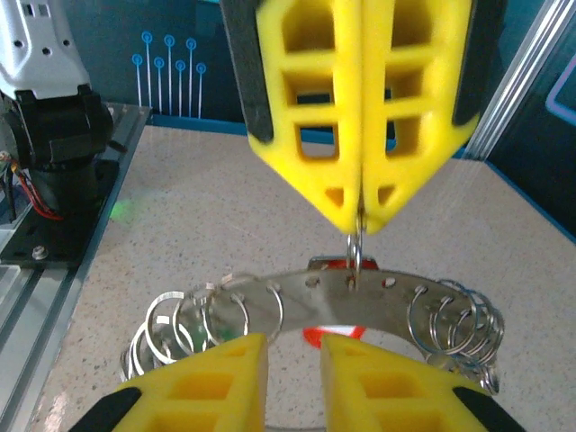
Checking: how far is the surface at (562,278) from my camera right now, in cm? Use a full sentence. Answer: From the lens, the surface at (562,278) is about 49.3 cm away.
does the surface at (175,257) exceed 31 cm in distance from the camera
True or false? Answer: True.
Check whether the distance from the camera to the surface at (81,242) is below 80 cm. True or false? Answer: True.
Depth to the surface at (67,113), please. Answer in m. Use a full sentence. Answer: In camera coordinates, the surface at (67,113) has a depth of 0.321 m.
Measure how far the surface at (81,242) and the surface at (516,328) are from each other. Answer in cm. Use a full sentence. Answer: In the real scene, the surface at (81,242) and the surface at (516,328) are separated by 49.3 cm, point to point.
